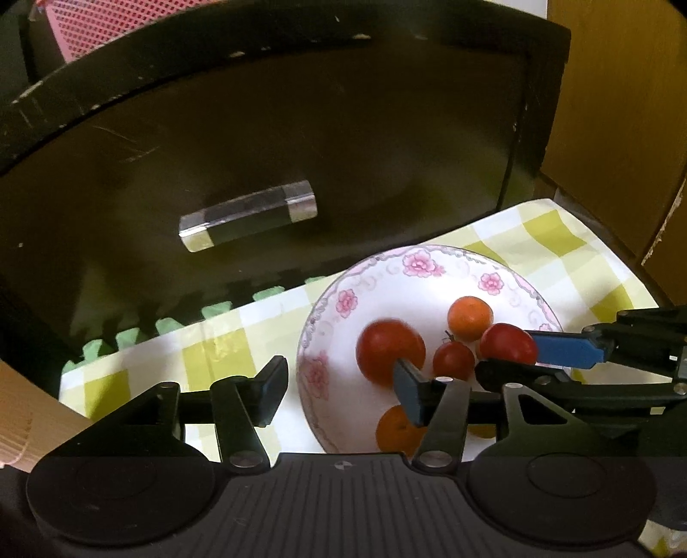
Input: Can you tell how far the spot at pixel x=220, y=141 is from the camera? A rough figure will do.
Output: ~0.16 m
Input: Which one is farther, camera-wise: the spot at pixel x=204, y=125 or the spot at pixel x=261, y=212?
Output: the spot at pixel x=261, y=212
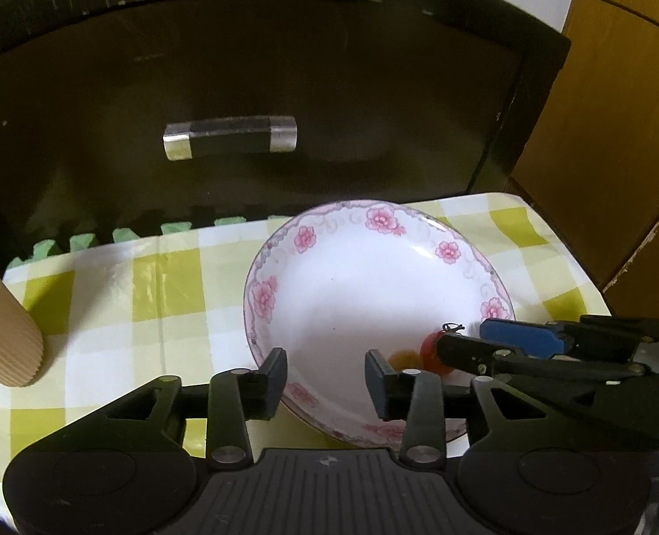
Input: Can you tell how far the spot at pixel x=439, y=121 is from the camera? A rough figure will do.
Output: ~0.24 m
